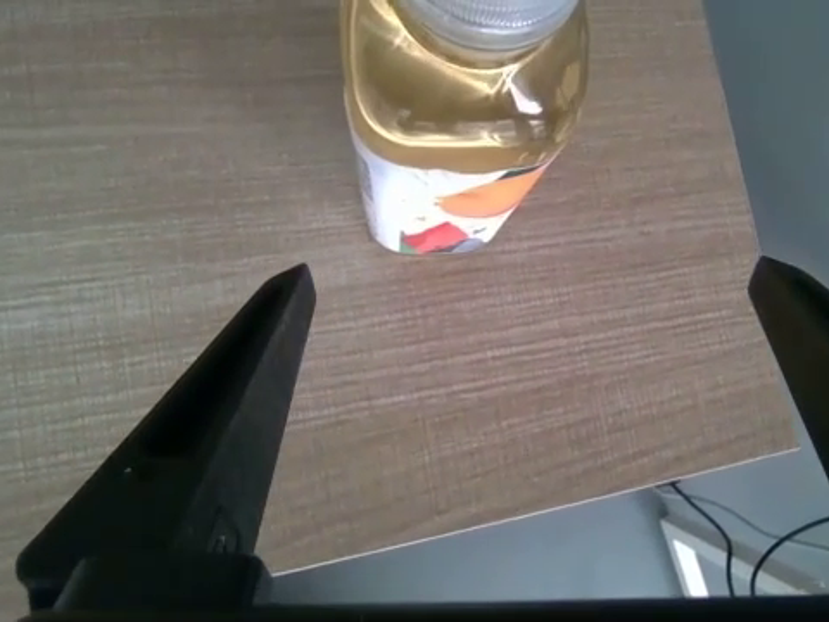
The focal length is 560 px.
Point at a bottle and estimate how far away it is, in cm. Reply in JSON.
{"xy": [465, 68], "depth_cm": 11.7}
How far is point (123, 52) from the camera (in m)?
0.250
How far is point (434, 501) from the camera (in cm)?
24.7
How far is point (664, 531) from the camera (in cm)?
98.8
